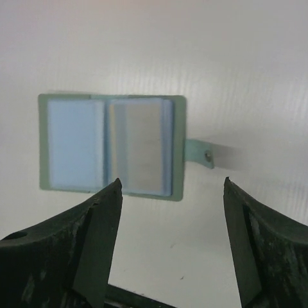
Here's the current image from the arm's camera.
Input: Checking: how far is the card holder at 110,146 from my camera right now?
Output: 256mm
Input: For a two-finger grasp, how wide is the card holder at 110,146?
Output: 100mm
